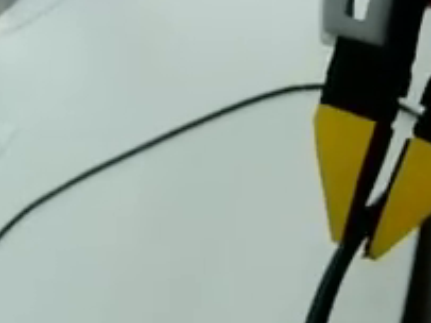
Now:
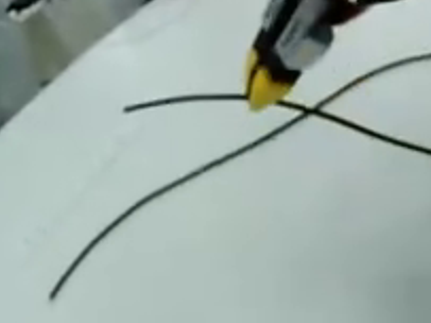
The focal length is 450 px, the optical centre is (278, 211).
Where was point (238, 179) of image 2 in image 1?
[127, 171]
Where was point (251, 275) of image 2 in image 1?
[150, 280]
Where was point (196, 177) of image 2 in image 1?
[82, 173]
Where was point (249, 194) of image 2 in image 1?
[139, 187]
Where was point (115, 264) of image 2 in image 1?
[6, 282]
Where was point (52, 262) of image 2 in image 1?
out of view
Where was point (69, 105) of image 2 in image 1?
out of view
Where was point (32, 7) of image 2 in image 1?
out of view
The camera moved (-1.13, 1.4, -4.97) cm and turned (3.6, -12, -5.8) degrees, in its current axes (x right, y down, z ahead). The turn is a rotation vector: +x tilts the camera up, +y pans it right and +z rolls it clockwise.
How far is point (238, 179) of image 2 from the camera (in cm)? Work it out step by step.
Same point in image 1: (127, 171)
Lens distortion: too large to triangulate
Estimated depth ≈ 53.2 cm
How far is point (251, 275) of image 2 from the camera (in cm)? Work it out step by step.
Same point in image 1: (150, 280)
Lens distortion: too large to triangulate
Estimated depth ≈ 43.0 cm
